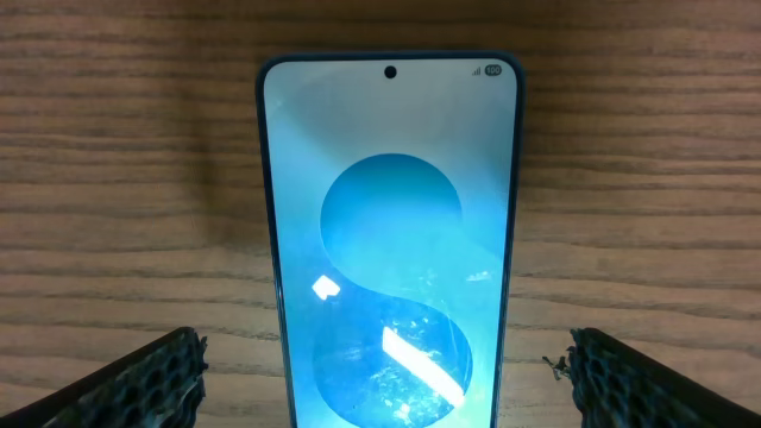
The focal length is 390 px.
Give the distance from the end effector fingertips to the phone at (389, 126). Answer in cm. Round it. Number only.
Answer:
6
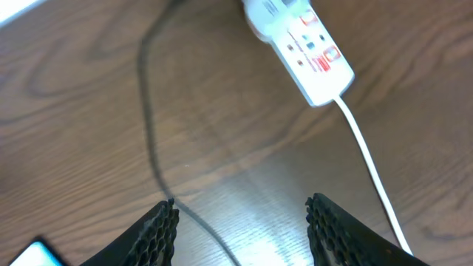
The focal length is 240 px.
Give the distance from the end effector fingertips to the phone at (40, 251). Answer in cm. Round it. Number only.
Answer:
39
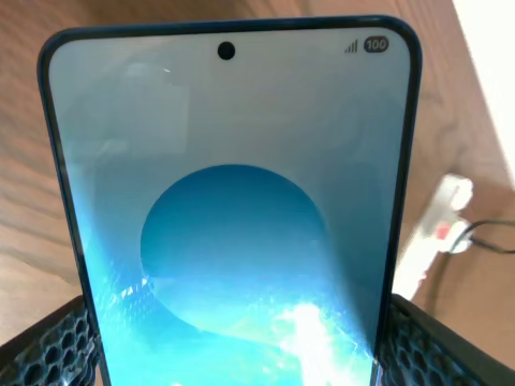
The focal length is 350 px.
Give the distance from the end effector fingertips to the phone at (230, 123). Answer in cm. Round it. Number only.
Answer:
5
